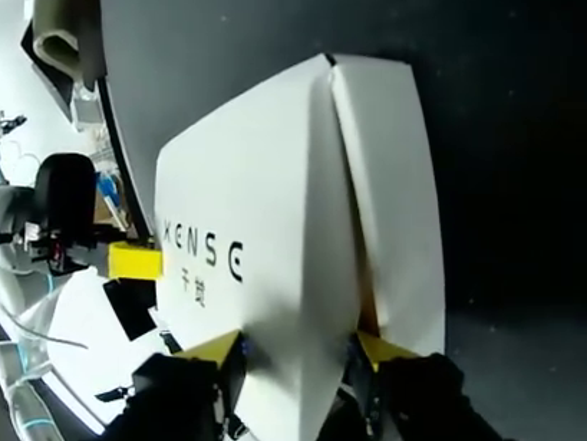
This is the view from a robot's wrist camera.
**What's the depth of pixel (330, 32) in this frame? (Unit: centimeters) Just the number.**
10.9

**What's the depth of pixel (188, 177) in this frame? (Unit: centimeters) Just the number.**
16.0

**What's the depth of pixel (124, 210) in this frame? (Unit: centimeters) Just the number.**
122.2

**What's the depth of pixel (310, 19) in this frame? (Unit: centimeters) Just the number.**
11.3

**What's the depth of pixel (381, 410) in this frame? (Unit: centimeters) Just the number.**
6.8

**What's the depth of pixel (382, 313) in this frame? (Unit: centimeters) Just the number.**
9.5

